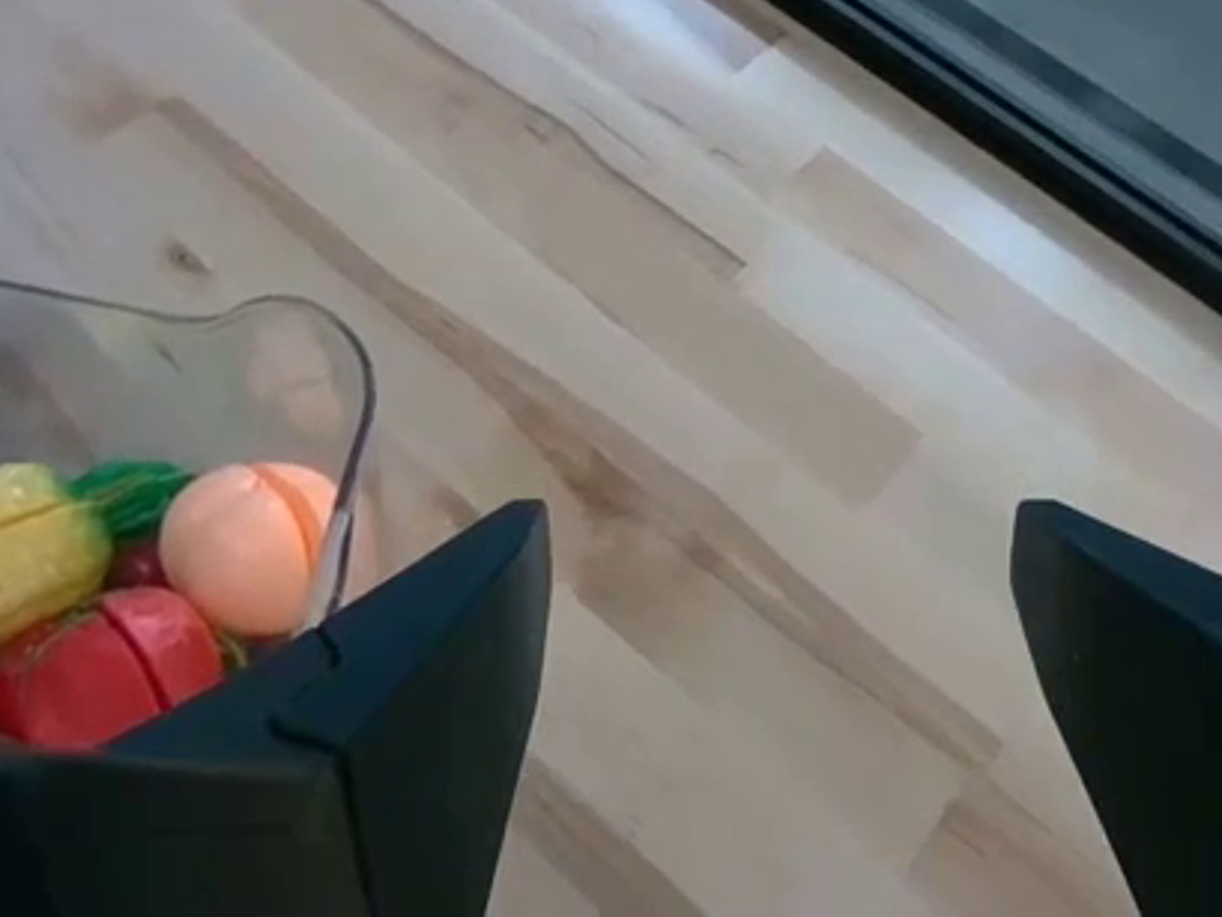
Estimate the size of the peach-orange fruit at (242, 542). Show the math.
Physical size ≈ 4.6 cm
Opposite edges: (221, 627), (263, 465)
Size in pixels = sqrt((263 - 221)^2 + (627 - 465)^2) = 167 px
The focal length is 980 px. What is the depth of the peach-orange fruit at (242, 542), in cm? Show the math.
Distance = focal length * physical size / size in pixels = 980 * 4.6 / 167 = 27.0 cm
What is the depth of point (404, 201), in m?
0.386
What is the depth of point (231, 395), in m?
0.337
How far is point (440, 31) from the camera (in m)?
0.431
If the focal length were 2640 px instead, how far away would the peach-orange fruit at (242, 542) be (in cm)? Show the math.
Distance = focal length * physical size / size in pixels = 2640 * 4.6 / 167 = 72.7 cm
